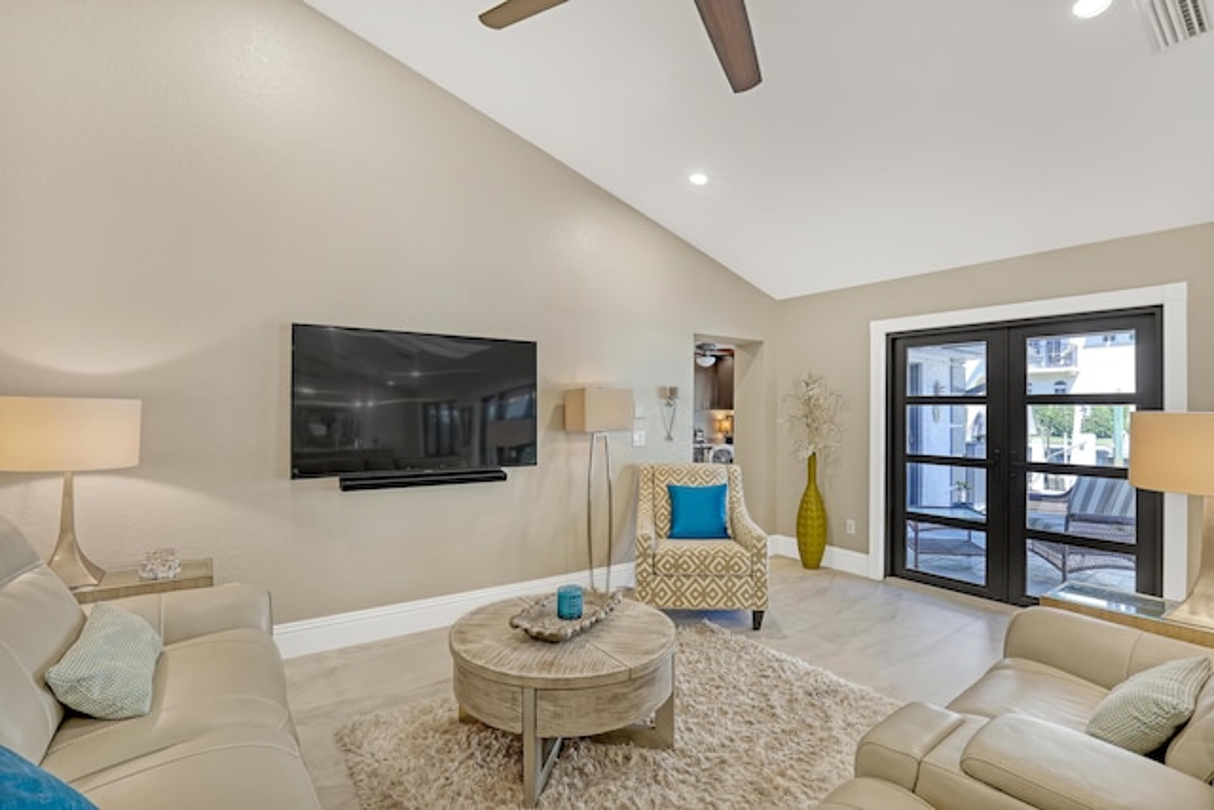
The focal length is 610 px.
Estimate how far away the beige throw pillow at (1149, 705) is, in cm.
141.0
